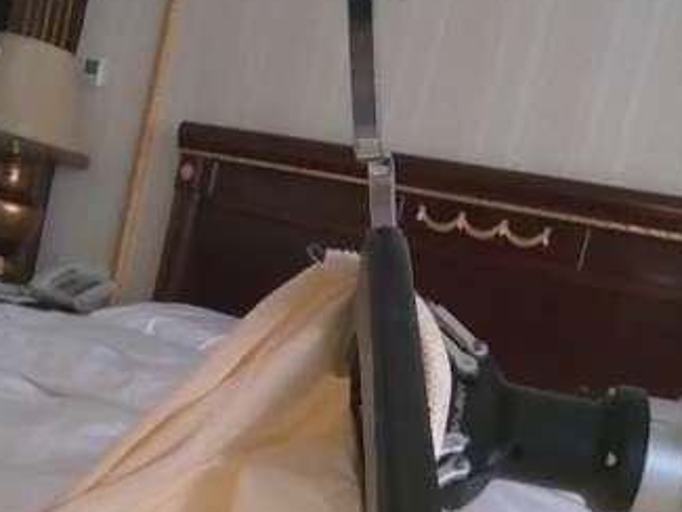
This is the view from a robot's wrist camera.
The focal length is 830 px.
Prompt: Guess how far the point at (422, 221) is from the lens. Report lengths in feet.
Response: 6.9 feet, roughly.

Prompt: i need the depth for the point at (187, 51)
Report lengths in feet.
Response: I'd estimate 8.6 feet.

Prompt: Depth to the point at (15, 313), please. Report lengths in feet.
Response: Depth: 5.1 feet.

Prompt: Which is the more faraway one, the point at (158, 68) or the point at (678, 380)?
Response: The farther one is the point at (158, 68).

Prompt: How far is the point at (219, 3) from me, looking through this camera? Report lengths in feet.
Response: Around 8.5 feet.

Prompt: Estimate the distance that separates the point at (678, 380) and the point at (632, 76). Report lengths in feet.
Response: Roughly 2.3 feet in a straight line.

